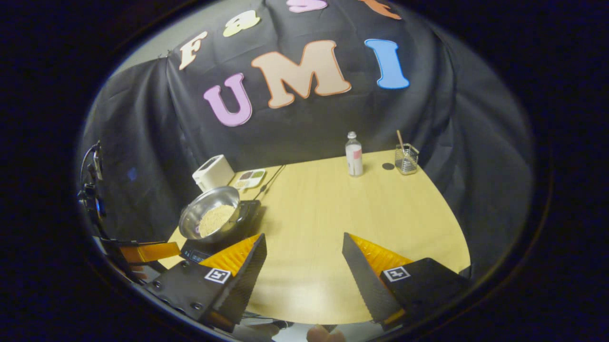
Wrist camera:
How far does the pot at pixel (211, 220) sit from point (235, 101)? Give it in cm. 61.4 cm
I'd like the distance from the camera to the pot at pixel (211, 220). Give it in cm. 44.3 cm
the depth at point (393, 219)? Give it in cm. 37.9 cm
